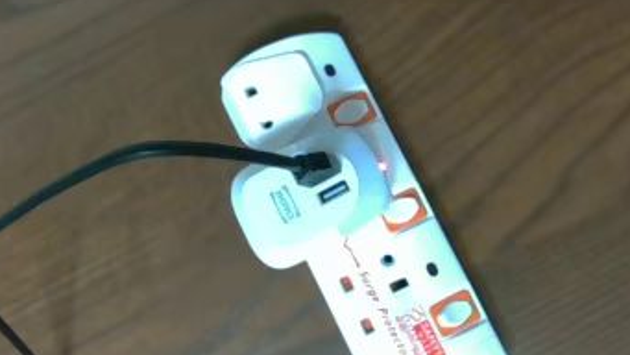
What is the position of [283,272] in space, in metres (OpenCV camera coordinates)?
(-0.017, 0.052, 0.323)

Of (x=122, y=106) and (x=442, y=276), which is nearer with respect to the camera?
(x=442, y=276)

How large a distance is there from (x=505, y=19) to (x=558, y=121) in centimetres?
5.9

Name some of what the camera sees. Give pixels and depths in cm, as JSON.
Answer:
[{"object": "socket", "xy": [399, 285], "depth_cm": 28.7}, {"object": "white adapter", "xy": [279, 209], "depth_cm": 26.5}]

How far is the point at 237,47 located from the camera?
339 millimetres

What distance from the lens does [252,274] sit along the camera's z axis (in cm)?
32.6

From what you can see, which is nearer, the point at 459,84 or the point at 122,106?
the point at 459,84

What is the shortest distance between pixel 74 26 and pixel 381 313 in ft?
0.804

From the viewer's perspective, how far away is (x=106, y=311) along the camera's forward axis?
1.104ft

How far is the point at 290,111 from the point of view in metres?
0.299

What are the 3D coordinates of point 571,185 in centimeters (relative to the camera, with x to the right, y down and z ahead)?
(12.7, 0.5, 30.5)

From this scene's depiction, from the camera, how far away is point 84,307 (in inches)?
13.35

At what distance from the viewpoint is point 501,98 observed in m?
0.315

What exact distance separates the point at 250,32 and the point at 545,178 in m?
0.175

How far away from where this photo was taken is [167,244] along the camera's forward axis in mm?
335

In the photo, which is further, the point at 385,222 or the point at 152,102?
the point at 152,102

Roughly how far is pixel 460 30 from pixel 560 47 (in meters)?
0.049

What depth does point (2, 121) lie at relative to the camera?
358 mm
